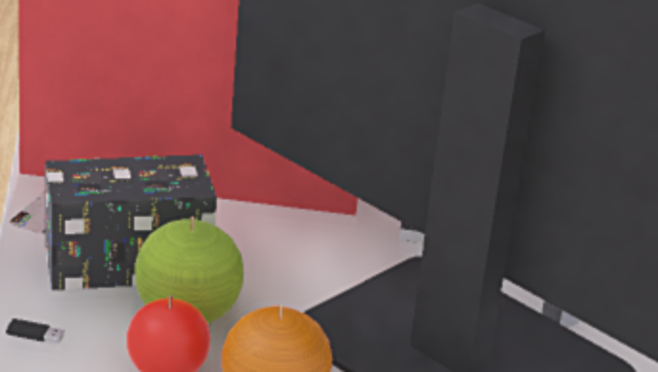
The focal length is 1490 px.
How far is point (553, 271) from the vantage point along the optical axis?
1.036 meters

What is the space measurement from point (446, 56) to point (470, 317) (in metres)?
0.186

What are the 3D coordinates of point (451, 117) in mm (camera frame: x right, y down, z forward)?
(83, -46, 1021)

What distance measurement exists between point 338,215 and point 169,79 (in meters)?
0.189

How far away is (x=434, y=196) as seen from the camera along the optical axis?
1.055m

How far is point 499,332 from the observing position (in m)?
1.147

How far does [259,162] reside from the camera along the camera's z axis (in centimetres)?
128.2

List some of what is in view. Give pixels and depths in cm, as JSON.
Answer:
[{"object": "monitor", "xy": [568, 102], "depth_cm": 98.1}, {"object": "plug", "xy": [35, 330], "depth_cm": 109.7}, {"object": "box", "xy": [116, 213], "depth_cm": 113.6}]

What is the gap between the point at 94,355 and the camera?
1.091 metres

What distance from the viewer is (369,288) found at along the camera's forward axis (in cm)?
118.3

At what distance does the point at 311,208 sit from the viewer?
1300 mm

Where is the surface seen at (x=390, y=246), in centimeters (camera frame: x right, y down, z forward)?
(5.1, 5.1, 126.0)

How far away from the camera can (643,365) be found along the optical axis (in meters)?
1.145
